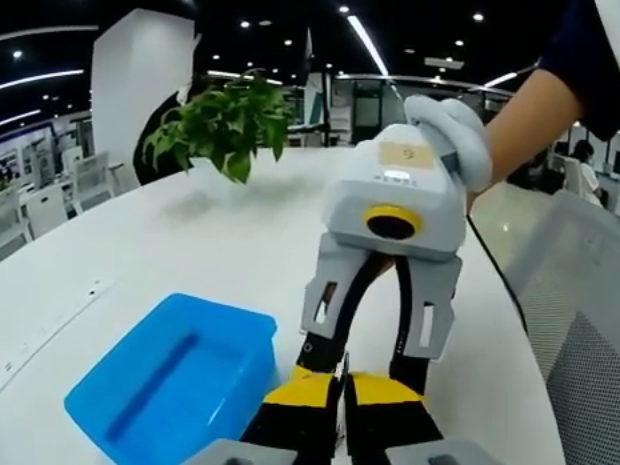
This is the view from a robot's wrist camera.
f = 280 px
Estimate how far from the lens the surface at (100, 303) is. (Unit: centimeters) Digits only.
32.1
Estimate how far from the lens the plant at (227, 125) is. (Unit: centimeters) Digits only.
60.3
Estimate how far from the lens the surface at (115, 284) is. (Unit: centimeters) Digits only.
36.7
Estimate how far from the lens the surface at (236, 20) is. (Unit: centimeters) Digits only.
321.9
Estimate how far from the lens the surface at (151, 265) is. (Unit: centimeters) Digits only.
42.0
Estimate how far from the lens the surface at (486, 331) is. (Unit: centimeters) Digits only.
25.3
